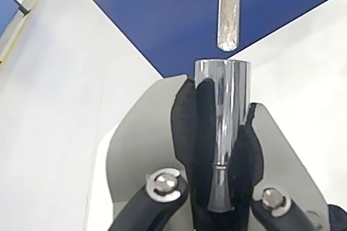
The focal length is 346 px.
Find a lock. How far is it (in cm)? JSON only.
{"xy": [224, 116], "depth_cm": 10.8}
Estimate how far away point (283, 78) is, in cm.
54.2
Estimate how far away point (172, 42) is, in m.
0.695
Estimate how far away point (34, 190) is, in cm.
189.8
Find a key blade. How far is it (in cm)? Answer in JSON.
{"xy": [229, 10], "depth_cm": 13.0}
